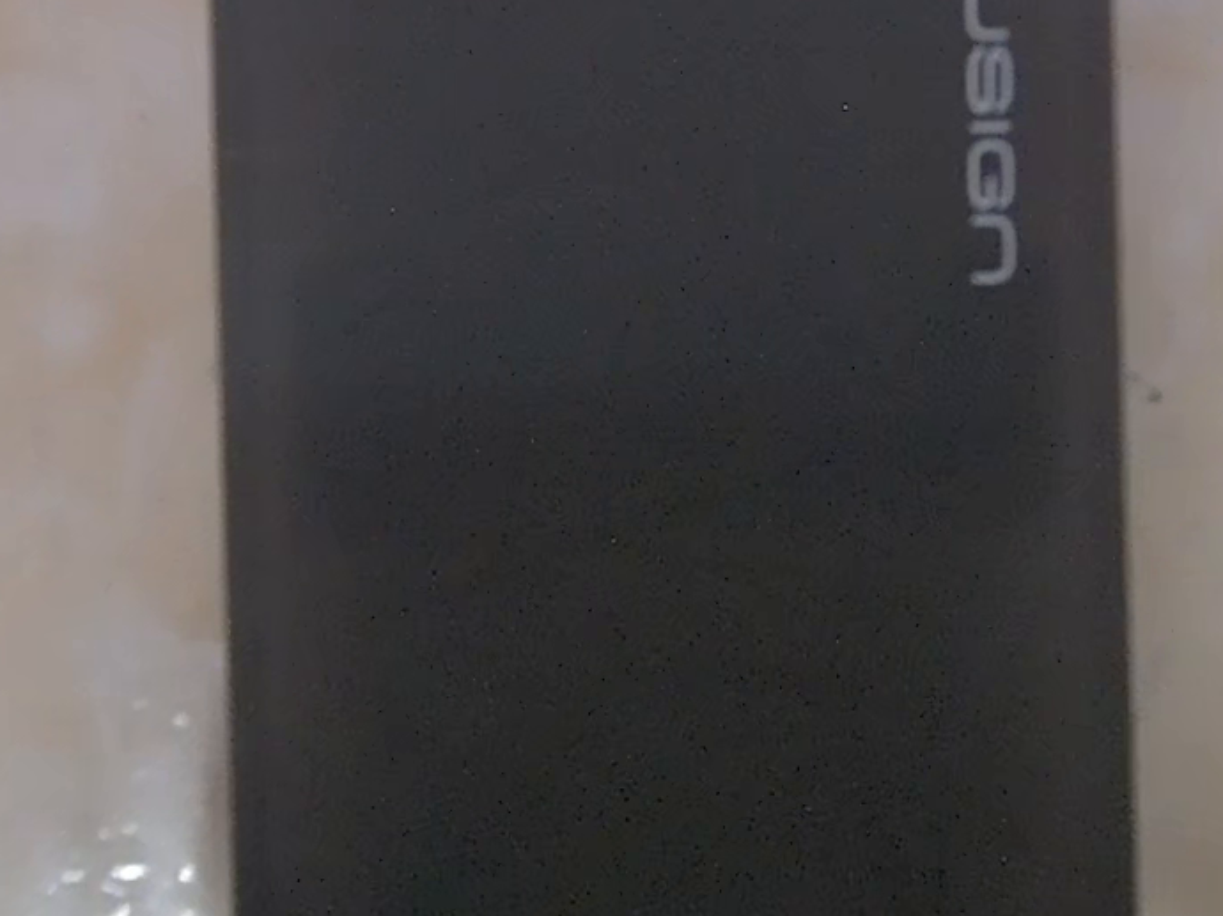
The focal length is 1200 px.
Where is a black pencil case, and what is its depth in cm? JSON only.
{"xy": [670, 479], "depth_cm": 8.9}
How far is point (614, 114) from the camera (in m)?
0.089
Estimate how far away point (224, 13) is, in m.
0.089
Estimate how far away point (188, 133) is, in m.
0.113
